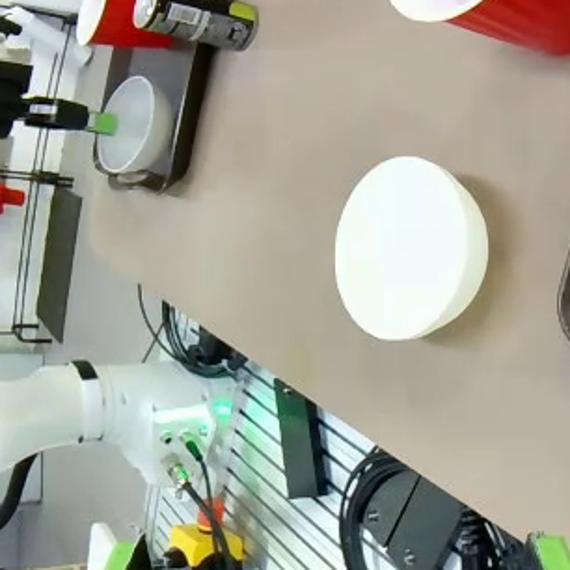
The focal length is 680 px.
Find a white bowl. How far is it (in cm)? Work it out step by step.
Location: (414, 250)
Opposite edges: (411, 157), (411, 338)
Size in pixels = 338 - 157 = 181 px
Actual size ≈ 10.9 cm
Distance = focal length · actual size / size in pixels = 680 · 10.9 / 181 = 41.0 cm
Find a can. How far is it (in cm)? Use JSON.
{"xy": [185, 13], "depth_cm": 57.0}
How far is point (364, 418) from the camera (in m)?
0.502
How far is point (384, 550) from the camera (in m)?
0.687
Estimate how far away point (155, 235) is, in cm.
79.1
